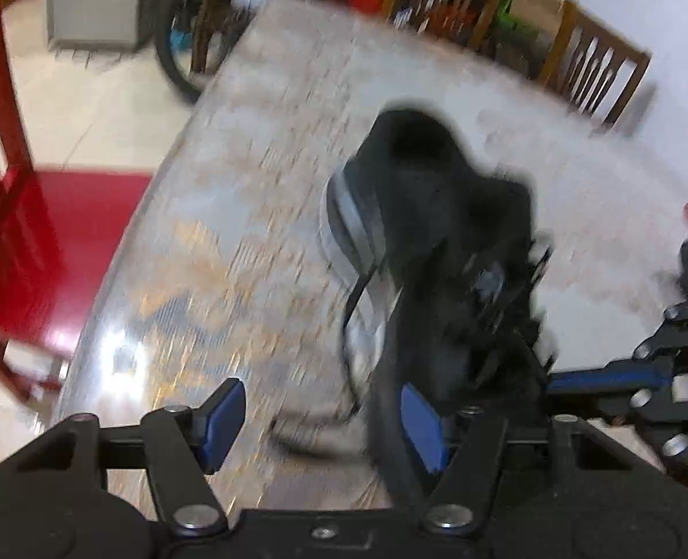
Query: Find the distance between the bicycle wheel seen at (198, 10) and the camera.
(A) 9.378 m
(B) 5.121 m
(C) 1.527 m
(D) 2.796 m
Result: C
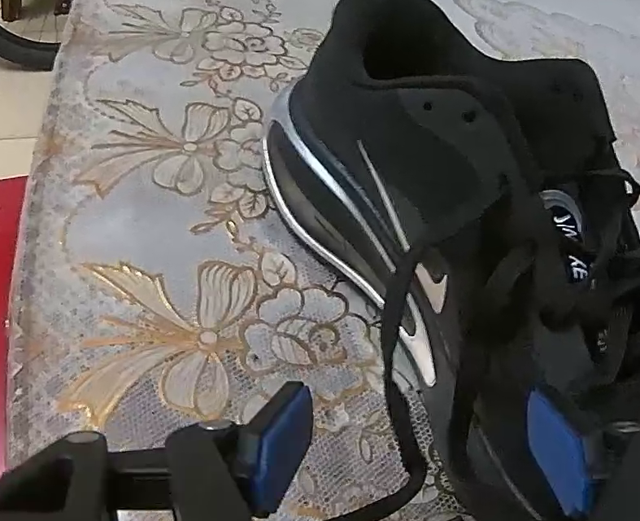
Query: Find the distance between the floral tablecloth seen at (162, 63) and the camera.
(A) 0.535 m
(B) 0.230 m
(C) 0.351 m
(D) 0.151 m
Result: C
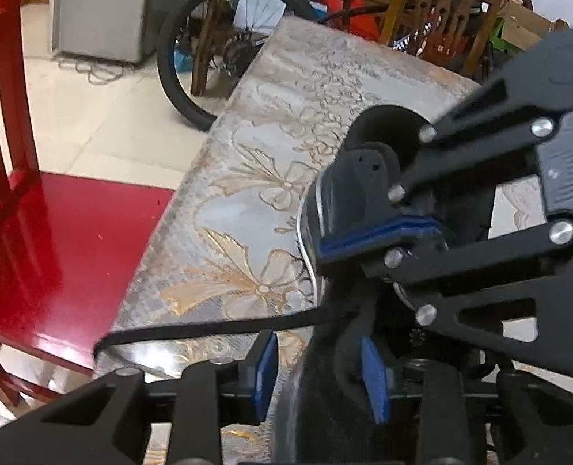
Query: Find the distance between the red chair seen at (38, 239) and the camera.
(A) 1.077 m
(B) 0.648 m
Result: B
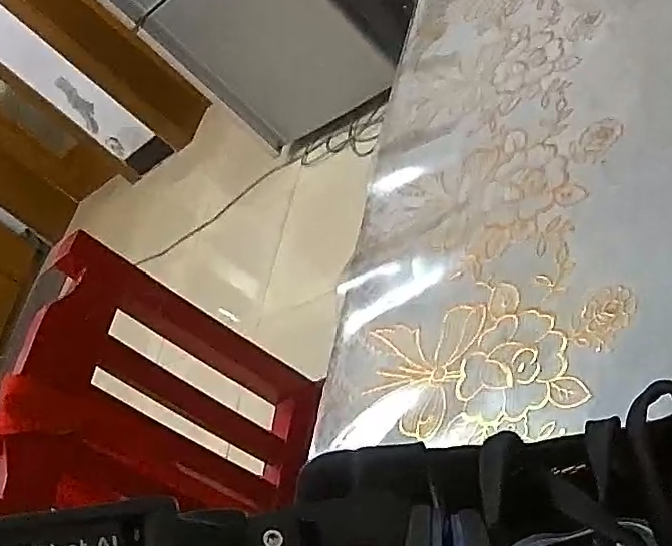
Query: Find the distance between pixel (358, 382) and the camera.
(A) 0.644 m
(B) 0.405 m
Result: B
